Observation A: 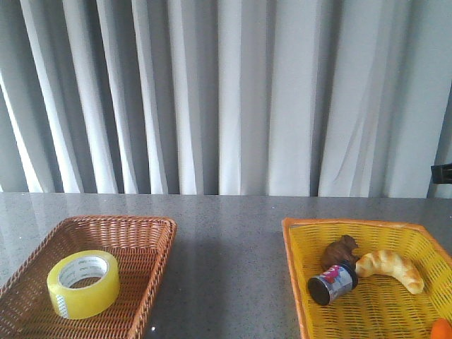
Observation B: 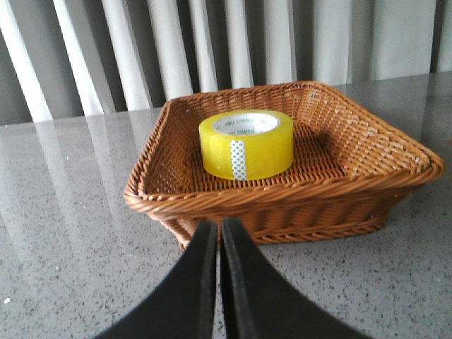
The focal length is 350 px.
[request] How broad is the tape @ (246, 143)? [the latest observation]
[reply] Just about 0.108 m.
